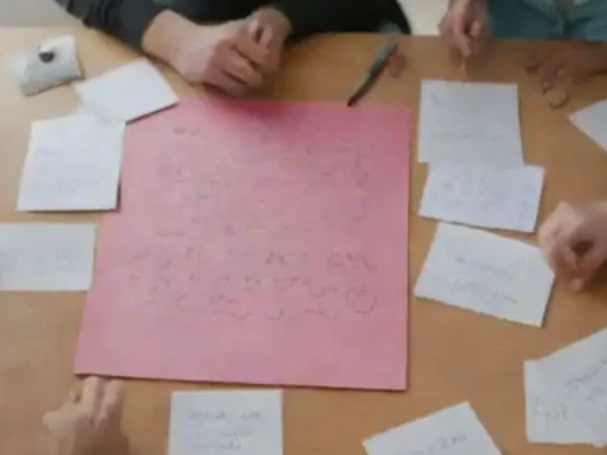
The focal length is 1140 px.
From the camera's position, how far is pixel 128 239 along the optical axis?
134cm

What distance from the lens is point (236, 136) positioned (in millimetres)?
1454

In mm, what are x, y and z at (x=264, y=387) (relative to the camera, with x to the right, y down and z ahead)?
(-41, 168, 1189)

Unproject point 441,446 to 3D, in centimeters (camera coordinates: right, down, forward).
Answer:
(14, 22, 114)

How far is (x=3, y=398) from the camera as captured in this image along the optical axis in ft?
3.89

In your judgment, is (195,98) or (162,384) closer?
(162,384)

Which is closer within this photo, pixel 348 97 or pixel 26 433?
pixel 26 433

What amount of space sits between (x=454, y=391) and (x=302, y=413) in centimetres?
16

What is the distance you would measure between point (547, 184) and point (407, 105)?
0.22 meters

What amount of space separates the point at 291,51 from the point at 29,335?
0.57 m

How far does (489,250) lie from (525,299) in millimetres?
80

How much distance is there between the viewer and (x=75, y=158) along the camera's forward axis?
4.70 ft

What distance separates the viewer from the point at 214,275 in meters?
1.29

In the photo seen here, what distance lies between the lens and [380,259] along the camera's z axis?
1.31m

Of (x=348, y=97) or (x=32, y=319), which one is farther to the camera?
(x=348, y=97)

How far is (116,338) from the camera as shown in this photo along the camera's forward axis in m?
1.23

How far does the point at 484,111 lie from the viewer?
4.88ft

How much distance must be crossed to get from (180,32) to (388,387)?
24.5 inches

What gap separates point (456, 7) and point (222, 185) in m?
0.45

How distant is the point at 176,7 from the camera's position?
6.19ft

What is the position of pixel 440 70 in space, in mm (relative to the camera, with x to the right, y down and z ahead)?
(186, -214, 1552)
